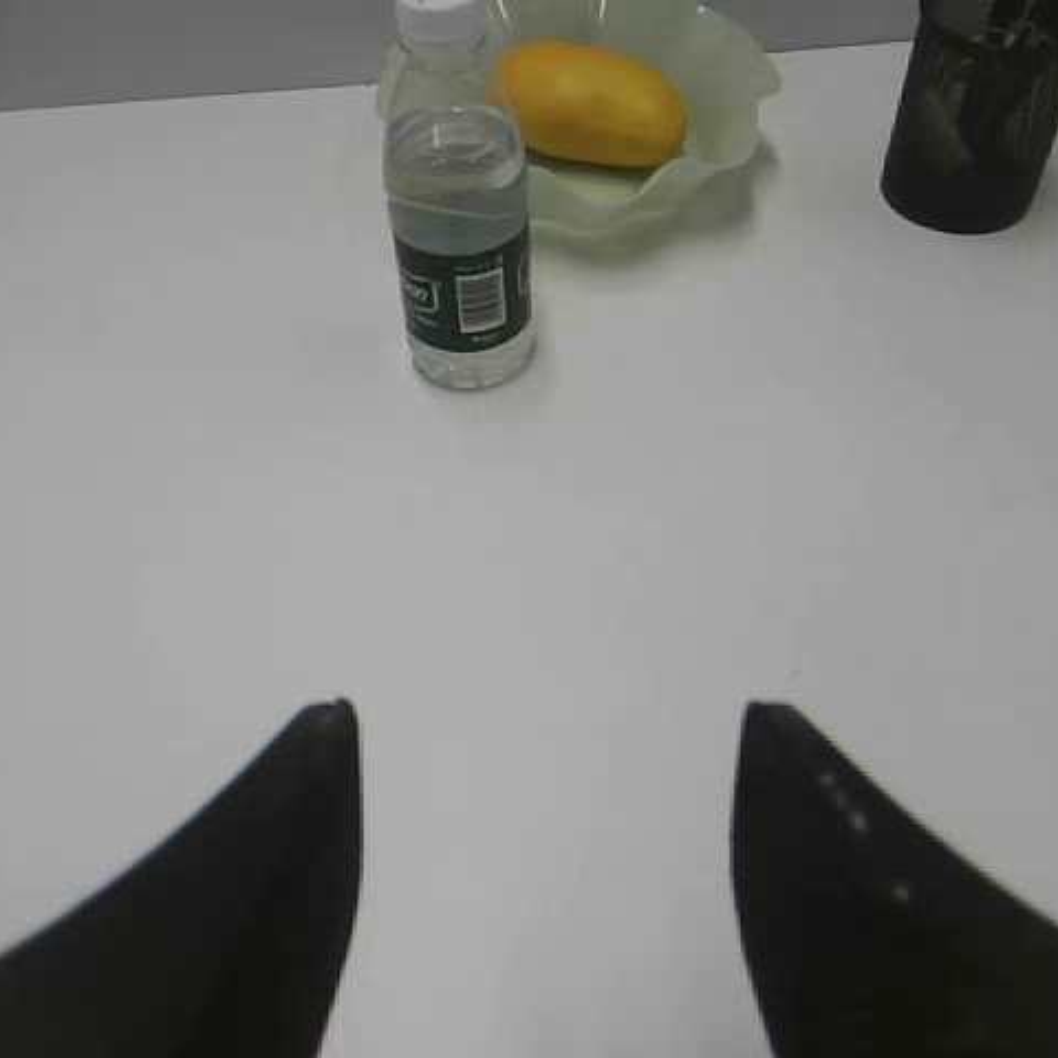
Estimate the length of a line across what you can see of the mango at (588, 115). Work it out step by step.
Real span ≈ 6.0 cm
Edges: (580, 160), (602, 49)
Apparent span = √((602 - 580)² + (160 - 49)²) = 113 px
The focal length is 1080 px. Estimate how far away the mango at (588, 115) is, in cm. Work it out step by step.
Distance = focal length · real span / apparent span = 1080 · 6.0 / 113 = 57.3 cm
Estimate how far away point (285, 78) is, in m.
0.683
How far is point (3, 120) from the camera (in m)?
0.674
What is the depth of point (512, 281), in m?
0.467
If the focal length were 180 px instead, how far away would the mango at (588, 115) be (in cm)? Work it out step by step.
Distance = focal length · real span / apparent span = 180 · 6.0 / 113 = 9.6 cm
